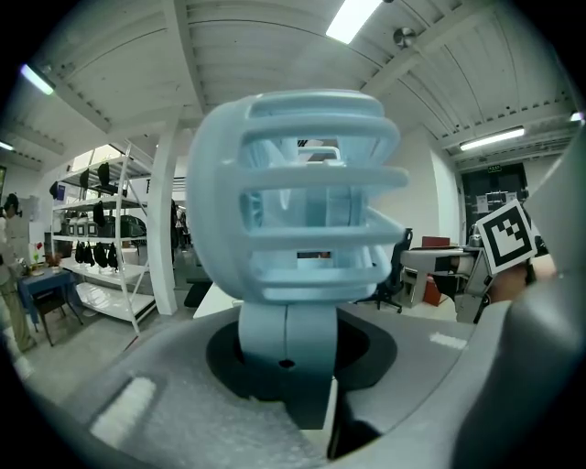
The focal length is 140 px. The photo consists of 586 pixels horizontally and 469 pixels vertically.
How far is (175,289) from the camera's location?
4.916 ft

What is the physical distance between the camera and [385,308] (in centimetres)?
162.3

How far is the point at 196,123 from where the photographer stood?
4.613 ft

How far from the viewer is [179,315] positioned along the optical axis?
131.1 cm

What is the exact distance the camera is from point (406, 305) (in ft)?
5.078

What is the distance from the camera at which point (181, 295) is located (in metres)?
1.510

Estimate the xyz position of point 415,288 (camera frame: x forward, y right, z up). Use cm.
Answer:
(147.3, 165.5, -80.5)

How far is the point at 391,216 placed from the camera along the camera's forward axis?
2342mm

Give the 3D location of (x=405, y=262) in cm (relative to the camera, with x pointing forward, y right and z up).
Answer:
(18.0, 17.1, -5.1)

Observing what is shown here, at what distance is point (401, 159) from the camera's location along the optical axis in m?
2.012

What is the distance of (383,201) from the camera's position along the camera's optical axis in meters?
2.505

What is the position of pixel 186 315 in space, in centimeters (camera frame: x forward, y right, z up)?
(134.7, -143.0, -111.9)
